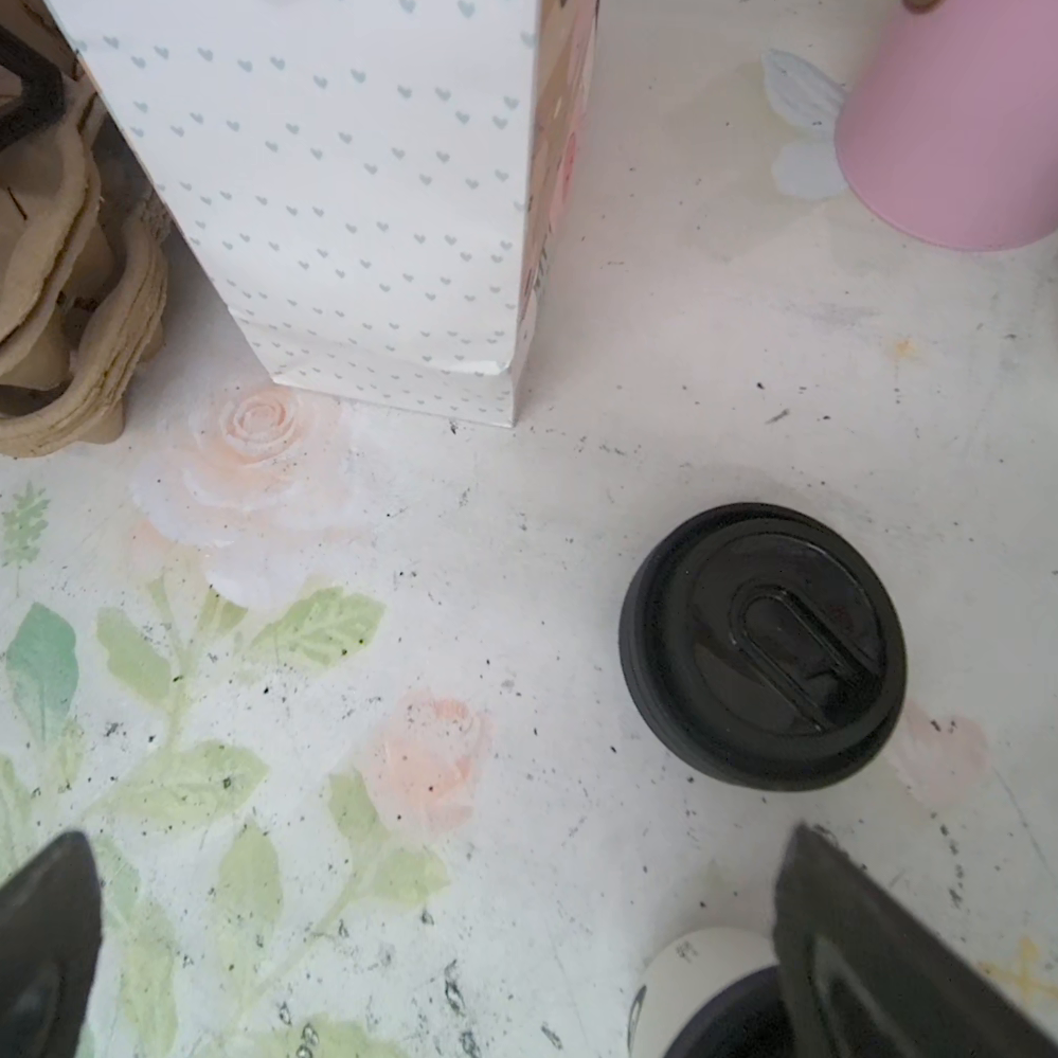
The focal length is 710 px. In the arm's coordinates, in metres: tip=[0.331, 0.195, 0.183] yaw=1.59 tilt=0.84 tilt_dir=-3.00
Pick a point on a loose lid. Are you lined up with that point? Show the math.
Loose lid: pixel (764, 645)
Going straight down, the gripper lands at: (491, 795)
Error right in the picture ≈ 0.091 m
Error up in the picture ≈ 0.043 m
Picture right, in the arm's axes = (cos(yaw), sin(yaw)) = (cos(1.59), sin(1.59)) = (-0.019, 1.000)
Picture up, in the arm's axes = (-sin(yaw), cos(yaw)) = (-1.000, -0.019)
Move = error right × picture right + error up × picture up = 0.091 × (-0.019, 1.000) + 0.043 × (-1.000, -0.019) = (-0.045, 0.090) m
Goal = tip + move = (0.331, 0.195) + (-0.045, 0.090) = (0.286, 0.285) m
Distance to move = √((-0.045)² + 0.090²) = 0.101 m
Lined up (within 0.02 m)? 0.101 ≥ 0.02, so no
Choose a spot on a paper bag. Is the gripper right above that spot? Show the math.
Paper bag: pixel (319, 100)
Going straight down, the gripper lands at: (491, 795)
Error right in the picture ≈ -0.028 m
Error up in the picture ≈ 0.147 m
Picture right, in the arm's axes = (cos(yaw), sin(yaw)) = (cos(1.59), sin(1.59)) = (-0.019, 1.000)
Picture up, in the arm's axes = (-sin(yaw), cos(yaw)) = (-1.000, -0.019)
Move = error right × picture right + error up × picture up = -0.028 × (-0.019, 1.000) + 0.147 × (-1.000, -0.019) = (-0.146, -0.031) m
Goal = tip + move = (0.331, 0.195) + (-0.146, -0.031) = (0.185, 0.164) m
Distance to move = √((-0.146)² + (-0.031)²) = 0.149 m
Lined up (within 0.02 m)? 0.149 ≥ 0.02, so no
